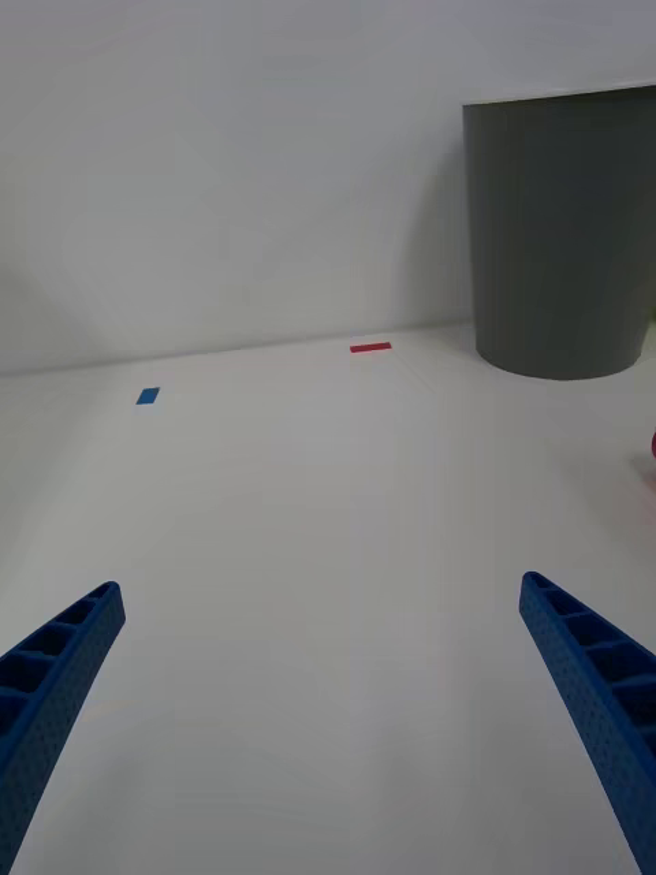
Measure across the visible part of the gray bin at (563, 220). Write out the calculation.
True span ≈ 23.1 cm
Edge pixels: (559, 97), (575, 378)
Span in the image = √((575 − 559)² + (378 − 97)²) = 281 px
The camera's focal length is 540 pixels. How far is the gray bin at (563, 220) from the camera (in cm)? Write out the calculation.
Depth = focal length × true span ÷ span in the image = 540 × 23.1 ÷ 281 = 44.4 cm
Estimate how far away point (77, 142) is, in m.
0.518
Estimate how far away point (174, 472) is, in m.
0.428
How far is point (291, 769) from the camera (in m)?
0.222
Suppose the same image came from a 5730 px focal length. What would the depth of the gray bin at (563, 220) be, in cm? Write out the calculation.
Depth = focal length × true span ÷ span in the image = 5730 × 23.1 ÷ 281 = 471.0 cm
